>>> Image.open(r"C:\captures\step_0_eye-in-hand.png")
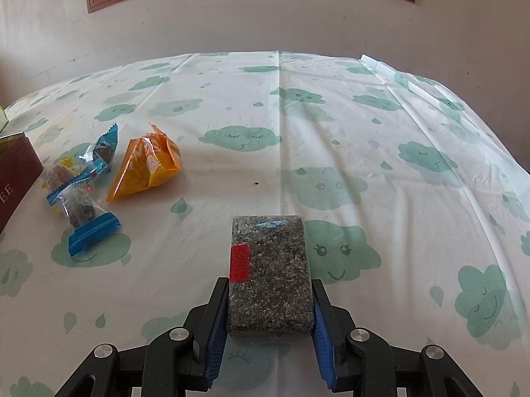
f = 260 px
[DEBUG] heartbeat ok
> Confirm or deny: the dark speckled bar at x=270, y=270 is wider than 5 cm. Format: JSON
{"estimate": false}
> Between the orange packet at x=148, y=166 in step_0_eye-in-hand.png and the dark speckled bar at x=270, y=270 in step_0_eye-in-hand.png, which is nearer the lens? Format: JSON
{"estimate": "dark speckled bar"}
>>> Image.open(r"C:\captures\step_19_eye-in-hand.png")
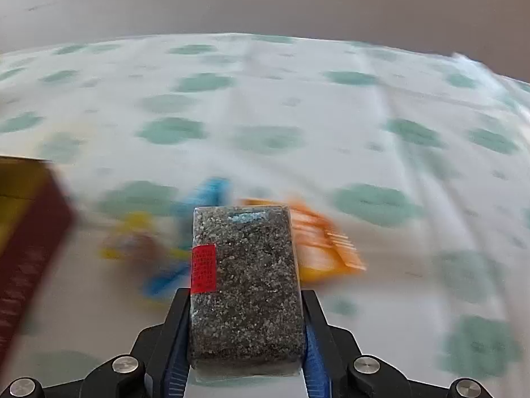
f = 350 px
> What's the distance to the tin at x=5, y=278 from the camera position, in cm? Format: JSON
{"estimate_cm": 17.0}
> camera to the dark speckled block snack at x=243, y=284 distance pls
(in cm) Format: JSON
{"estimate_cm": 10.8}
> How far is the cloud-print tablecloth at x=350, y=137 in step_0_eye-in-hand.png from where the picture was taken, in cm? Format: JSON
{"estimate_cm": 22.7}
